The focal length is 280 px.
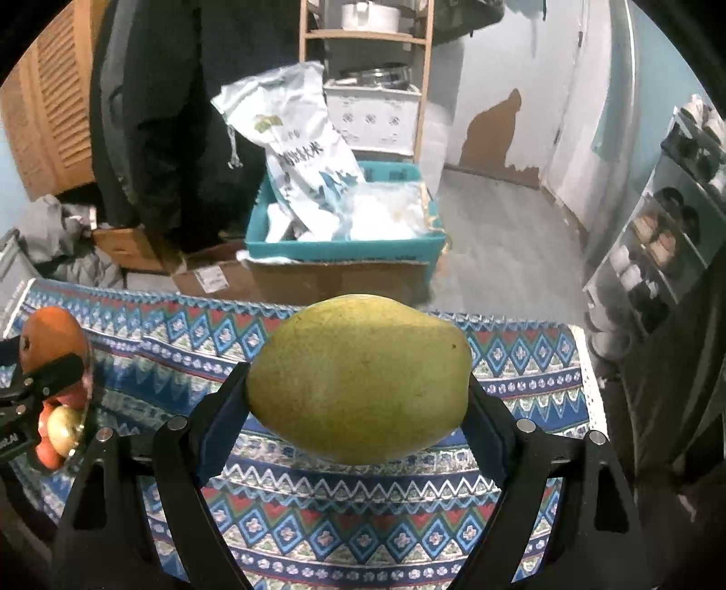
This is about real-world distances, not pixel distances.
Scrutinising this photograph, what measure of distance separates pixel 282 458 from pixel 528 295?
3.128 ft

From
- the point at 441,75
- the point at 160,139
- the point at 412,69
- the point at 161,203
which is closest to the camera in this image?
the point at 160,139

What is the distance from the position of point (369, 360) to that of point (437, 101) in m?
1.006

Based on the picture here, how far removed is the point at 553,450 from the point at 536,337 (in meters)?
0.301

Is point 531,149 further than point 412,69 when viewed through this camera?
Yes

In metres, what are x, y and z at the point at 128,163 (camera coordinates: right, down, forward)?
(-0.470, -0.275, 0.401)

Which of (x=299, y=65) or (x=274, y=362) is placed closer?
(x=274, y=362)

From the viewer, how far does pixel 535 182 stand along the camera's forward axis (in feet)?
4.552

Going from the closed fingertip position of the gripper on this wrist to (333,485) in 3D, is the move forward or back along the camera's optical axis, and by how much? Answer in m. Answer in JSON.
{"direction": "forward", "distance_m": 0.098}

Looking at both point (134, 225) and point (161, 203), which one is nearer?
point (161, 203)

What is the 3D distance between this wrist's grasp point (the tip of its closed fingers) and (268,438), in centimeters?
18.8

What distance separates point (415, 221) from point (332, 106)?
0.343 m

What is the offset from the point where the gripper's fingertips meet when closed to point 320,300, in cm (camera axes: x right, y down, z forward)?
(-6.4, -2.2, 43.5)

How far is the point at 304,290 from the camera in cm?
53.8

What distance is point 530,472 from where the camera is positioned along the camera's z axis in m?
0.050

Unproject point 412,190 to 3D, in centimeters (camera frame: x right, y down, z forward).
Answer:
(9.7, -16.2, 41.5)

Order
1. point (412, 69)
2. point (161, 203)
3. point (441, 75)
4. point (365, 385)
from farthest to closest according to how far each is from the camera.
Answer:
point (441, 75) > point (412, 69) > point (161, 203) > point (365, 385)

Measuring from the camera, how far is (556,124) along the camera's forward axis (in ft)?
3.452

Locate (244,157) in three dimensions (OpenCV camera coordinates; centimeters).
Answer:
(-21.4, -27.4, 48.8)

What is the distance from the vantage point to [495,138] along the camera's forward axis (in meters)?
1.232

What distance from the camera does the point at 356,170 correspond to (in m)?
0.568

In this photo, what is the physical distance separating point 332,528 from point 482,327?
27.9 centimetres

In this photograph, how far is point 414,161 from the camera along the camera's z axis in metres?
0.632

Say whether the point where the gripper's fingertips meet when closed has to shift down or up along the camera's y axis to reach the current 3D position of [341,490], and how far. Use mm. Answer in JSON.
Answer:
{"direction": "down", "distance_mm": 156}

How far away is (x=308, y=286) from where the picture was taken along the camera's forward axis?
0.527m

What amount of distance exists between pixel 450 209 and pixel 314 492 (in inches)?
47.57

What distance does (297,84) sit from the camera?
1.365 ft
